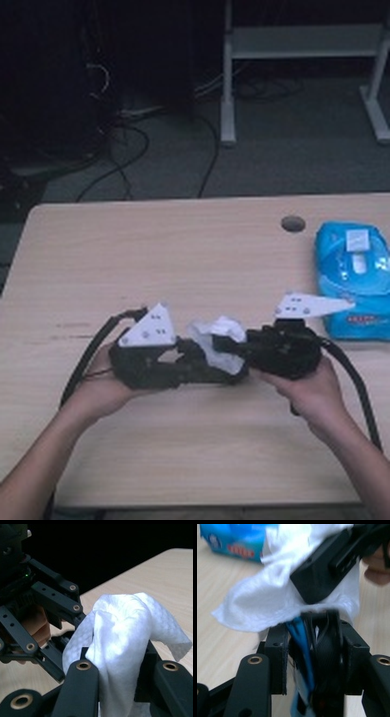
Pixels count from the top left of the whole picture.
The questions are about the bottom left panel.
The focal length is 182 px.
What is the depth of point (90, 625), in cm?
9.7
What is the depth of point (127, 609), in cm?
8.7
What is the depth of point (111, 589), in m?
0.469
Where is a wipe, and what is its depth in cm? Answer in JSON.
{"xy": [121, 632], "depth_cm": 7.6}
